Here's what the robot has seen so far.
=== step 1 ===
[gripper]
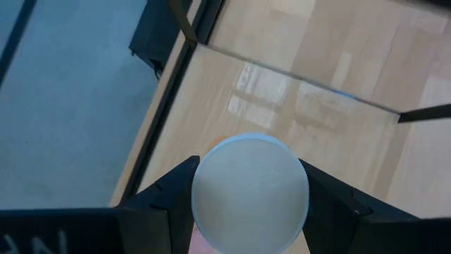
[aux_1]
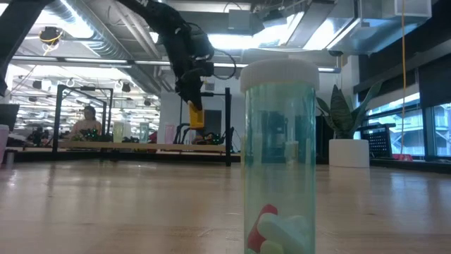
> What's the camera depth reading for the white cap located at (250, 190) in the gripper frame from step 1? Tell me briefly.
Close to 8.1 centimeters.
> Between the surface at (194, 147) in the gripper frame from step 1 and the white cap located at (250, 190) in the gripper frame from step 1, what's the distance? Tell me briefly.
About 13.6 centimeters.
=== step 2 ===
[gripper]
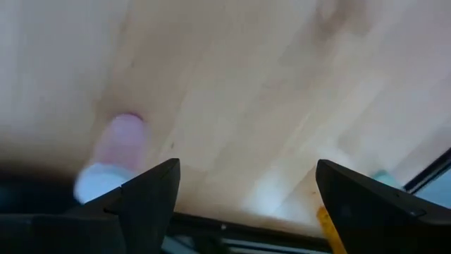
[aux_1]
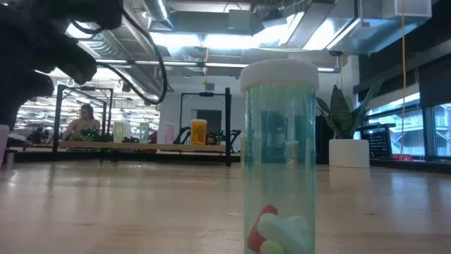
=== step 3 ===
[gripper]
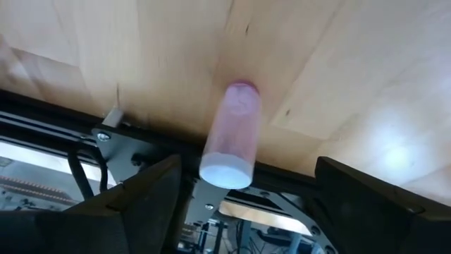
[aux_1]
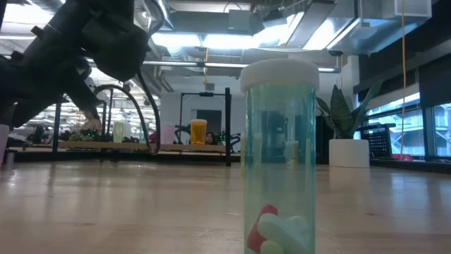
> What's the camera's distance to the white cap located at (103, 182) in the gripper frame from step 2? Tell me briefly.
Around 10.9 centimeters.
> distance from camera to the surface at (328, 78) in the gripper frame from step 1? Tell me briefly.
About 25.0 centimeters.
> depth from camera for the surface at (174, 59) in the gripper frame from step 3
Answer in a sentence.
The surface at (174, 59) in the gripper frame from step 3 sits about 14.0 centimeters away.
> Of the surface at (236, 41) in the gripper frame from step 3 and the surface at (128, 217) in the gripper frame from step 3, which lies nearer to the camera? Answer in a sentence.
That's the surface at (128, 217) in the gripper frame from step 3.
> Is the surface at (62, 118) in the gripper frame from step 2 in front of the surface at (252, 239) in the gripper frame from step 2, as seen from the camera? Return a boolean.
true
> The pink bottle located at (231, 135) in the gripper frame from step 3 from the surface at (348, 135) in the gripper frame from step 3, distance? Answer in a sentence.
It comes to 9.8 centimeters.
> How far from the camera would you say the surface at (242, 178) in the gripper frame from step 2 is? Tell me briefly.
Estimated at 21.2 centimeters.
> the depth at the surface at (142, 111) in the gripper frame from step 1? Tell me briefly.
Somewhere near 112.4 centimeters.
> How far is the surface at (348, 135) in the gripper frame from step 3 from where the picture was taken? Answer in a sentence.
The camera is 16.6 centimeters from the surface at (348, 135) in the gripper frame from step 3.
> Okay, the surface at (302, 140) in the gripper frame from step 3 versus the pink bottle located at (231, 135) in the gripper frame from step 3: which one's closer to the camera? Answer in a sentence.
It's the pink bottle located at (231, 135) in the gripper frame from step 3.
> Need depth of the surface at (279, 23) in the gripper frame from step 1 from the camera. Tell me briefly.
25.8 centimeters, roughly.
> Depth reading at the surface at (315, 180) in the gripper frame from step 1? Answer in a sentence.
It's roughly 7.9 centimeters from the lens.
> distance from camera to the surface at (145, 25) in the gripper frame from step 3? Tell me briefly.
Looks like 12.5 centimeters.
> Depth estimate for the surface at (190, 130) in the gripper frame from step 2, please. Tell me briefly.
17.3 centimeters.
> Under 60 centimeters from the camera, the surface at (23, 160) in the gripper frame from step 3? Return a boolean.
true
